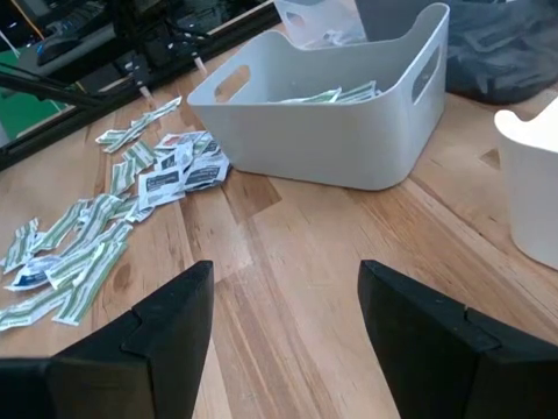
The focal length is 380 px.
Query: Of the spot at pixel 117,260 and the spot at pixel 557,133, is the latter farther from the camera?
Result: no
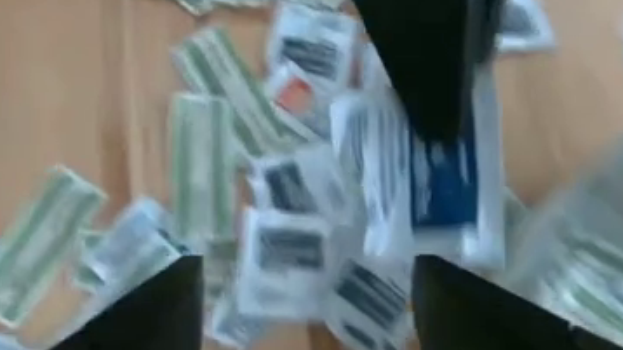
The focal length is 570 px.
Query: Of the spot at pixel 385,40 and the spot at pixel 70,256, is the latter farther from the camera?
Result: yes
